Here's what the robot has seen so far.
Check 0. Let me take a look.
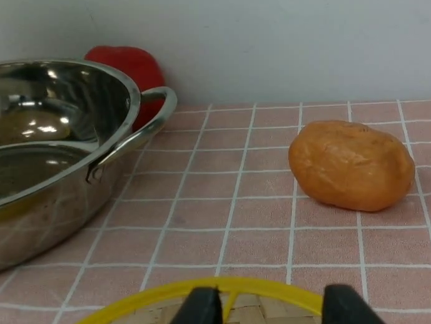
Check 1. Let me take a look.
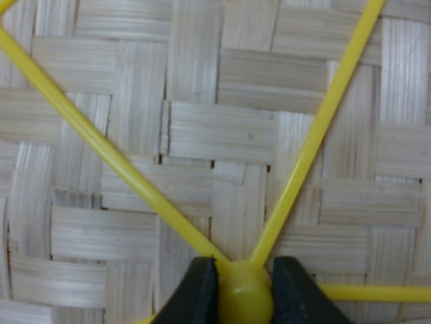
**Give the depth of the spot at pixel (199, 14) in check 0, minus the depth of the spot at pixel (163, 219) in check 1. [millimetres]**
430 millimeters

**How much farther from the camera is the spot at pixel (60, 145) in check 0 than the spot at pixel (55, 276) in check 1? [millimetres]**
400 millimeters

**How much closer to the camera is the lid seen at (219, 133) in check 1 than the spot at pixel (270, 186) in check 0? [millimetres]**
329 millimeters

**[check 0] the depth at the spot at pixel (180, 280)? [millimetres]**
364 millimeters

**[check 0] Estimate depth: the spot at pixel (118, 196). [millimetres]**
465 millimeters

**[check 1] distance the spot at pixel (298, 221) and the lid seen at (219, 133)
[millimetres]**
29 millimeters

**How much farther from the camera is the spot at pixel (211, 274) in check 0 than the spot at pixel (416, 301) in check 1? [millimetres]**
251 millimeters

